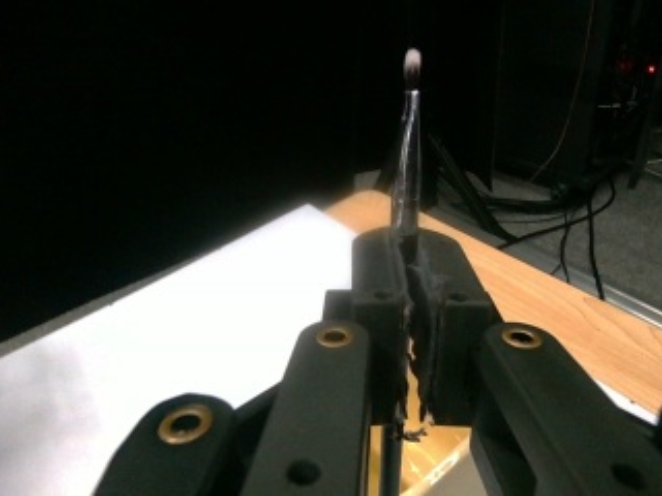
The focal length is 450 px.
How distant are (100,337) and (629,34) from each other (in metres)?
1.732

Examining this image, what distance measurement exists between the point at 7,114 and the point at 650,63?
1.857 metres

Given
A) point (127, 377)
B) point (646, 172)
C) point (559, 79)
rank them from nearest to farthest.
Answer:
1. point (127, 377)
2. point (559, 79)
3. point (646, 172)

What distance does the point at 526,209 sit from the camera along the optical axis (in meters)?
1.526

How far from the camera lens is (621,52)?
1.422 meters

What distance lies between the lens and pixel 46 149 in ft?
1.963

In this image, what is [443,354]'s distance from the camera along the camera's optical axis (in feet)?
0.251

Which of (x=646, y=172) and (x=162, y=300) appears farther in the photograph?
(x=646, y=172)

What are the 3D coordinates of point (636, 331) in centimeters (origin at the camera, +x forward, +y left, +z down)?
(35.8, -25.4, 7.0)

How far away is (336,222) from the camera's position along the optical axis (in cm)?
52.7

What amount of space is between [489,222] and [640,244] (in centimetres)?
46.2

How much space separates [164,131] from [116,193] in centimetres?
11.6

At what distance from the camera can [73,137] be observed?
2.012 ft

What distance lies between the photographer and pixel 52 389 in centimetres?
39.2

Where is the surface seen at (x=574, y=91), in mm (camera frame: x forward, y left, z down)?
(1327, -744, -478)

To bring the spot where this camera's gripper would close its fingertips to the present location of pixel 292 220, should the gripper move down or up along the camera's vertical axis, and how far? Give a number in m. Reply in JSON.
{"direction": "up", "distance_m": 0.040}

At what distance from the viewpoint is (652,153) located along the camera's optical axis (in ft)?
5.590

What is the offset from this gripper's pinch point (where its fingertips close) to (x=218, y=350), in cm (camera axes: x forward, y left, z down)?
(28.5, 11.3, 8.3)

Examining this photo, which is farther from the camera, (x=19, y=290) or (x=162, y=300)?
(x=19, y=290)

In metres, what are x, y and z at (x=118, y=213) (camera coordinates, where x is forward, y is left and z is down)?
(0.688, 0.315, -0.051)

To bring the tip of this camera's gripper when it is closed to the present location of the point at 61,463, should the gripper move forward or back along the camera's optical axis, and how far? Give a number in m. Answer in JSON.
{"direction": "forward", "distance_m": 0.222}

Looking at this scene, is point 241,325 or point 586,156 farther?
point 586,156

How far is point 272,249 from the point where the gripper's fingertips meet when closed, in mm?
400

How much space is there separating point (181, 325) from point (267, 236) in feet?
0.475

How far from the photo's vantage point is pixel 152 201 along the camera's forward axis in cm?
71.6

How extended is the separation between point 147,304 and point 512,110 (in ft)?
4.655

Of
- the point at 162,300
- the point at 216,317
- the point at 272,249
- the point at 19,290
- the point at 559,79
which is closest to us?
the point at 216,317
